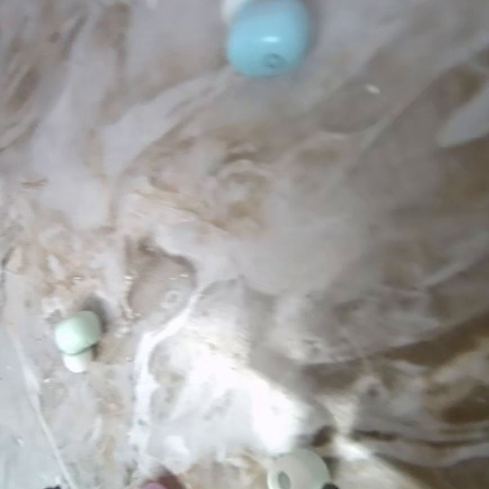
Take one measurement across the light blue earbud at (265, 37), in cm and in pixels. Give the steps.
Physical size: about 2.0 cm
Opposite edges: (227, 37), (309, 37)
Size in pixels = 309 - 227 = 82 px
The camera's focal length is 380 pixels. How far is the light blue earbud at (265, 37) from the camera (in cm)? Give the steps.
Distance = focal length * physical size / size in pixels = 380 * 2.0 / 82 = 9.3 cm
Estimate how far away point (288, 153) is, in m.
0.108
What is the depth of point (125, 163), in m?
0.140
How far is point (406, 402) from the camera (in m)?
0.102
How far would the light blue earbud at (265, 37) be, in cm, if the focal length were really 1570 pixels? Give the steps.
Distance = focal length * physical size / size in pixels = 1570 * 2.0 / 82 = 38.3 cm
